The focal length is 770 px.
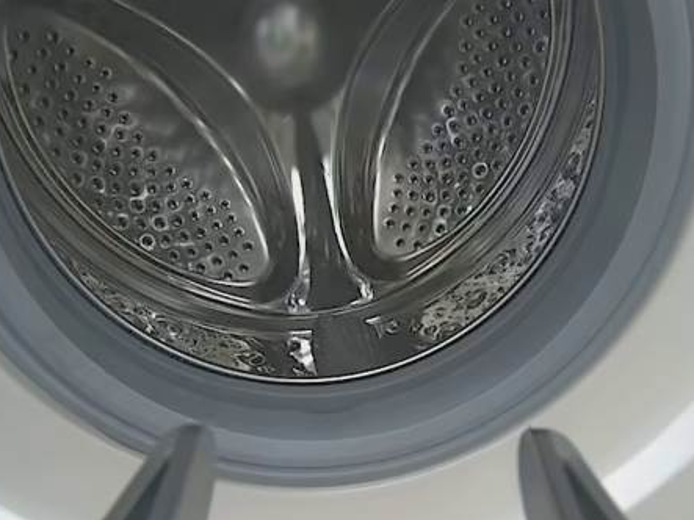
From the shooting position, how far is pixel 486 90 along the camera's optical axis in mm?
368

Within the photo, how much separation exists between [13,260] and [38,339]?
1.42 inches

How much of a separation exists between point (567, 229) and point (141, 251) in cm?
20.9

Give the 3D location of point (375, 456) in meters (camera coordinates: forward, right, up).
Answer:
(0.380, 0.014, -0.098)

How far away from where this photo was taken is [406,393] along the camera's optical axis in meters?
0.377

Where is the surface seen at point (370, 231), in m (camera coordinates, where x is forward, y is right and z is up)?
(0.401, 0.012, 0.014)

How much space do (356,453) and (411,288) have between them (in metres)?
0.090

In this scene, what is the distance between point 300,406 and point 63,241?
139mm

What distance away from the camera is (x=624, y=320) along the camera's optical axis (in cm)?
35.7

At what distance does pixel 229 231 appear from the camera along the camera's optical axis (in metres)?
0.403

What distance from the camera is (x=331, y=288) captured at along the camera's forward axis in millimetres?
411

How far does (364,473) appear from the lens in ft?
1.270

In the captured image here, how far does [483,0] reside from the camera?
35.2 cm

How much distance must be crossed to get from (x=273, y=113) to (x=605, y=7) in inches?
6.33

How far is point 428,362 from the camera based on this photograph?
396mm

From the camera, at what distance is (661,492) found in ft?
1.281

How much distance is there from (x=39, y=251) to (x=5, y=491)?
0.115 m

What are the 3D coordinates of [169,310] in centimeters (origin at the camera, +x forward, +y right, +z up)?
(40.6, -9.2, -2.7)
